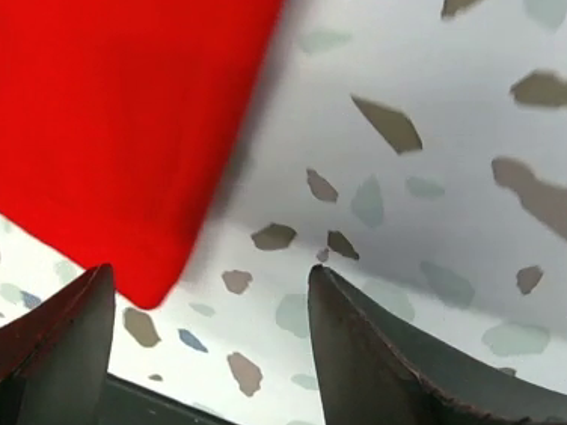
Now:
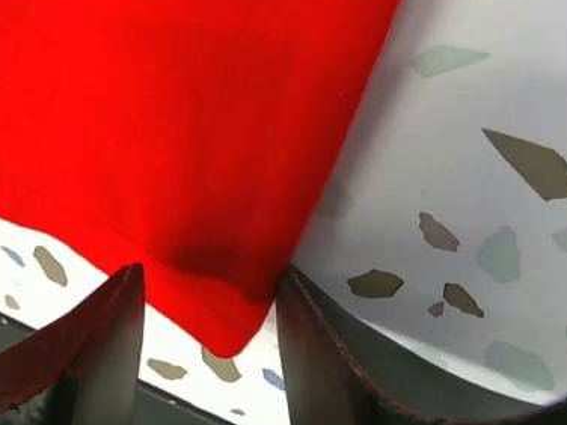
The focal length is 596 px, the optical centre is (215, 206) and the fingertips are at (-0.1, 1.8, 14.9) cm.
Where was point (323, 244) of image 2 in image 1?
[230, 203]
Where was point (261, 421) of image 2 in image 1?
[177, 383]
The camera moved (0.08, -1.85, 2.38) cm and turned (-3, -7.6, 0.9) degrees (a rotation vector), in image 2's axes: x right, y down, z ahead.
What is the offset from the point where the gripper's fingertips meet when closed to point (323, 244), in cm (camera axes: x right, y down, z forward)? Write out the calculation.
Match in image 1: (230, 203)
Lens distortion: small
With the camera's turn undone = (230, 203) rotated by (3, 7.6, -0.9) degrees = (310, 171)
Shift in y = 171 - 244 = -73 px
Pixels from centre = 171 - 206 = -35 px
Depth = (focal length * move down - pixels from centre * move ahead) / shift = (596 * (-1.85) - (-35) * 2.38) / (-73) = (-1102.6 - (-83.3)) / (-73) = -1019.3 / (-73) = 14.0 cm
Right of the camera = (x - centre x) * depth / focal length = (323 - 215) * 14.0 / 596 = 2.5 cm
Down from the camera = (y - centre y) * depth / focal length = (244 - 206) * 14.0 / 596 = 0.9 cm
From the fingertips = (right, down, depth) - fingertips = (2.5, 0.9, 14.0) - (-0.1, 1.8, 14.9) = (2.6, -0.9, -0.9) cm
Would closing now pinch that exact spot? maybe
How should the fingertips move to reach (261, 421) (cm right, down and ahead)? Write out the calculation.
Match in image 1: (177, 383)
Lens distortion: small
With the camera's turn undone = (177, 383) rotated by (3, 7.6, -0.9) degrees = (259, 350)
Shift in y = 350 - 421 = -71 px
Pixels from centre = 350 - 206 = 144 px
Depth = (focal length * move down - pixels from centre * move ahead) / shift = (596 * (-1.85) - 144 * 2.38) / (-71) = (-1102.6 - 342.72) / (-71) = -1445.32 / (-71) = 20.4 cm
Right of the camera = (x - centre x) * depth / focal length = (261 - 215) * 20.4 / 596 = 1.6 cm
Down from the camera = (y - centre y) * depth / focal length = (421 - 206) * 20.4 / 596 = 7.4 cm
From the fingertips = (right, down, depth) - fingertips = (1.6, 7.4, 20.4) - (-0.1, 1.8, 14.9) = (1.7, 5.6, 5.5) cm
Would closing now pinch that exact spot? no
